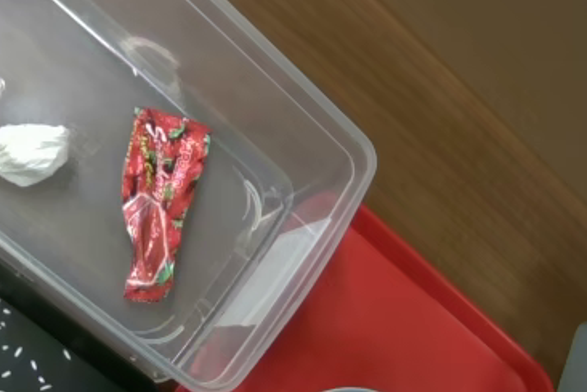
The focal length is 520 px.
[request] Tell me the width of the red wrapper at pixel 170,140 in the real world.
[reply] 4.2 centimeters
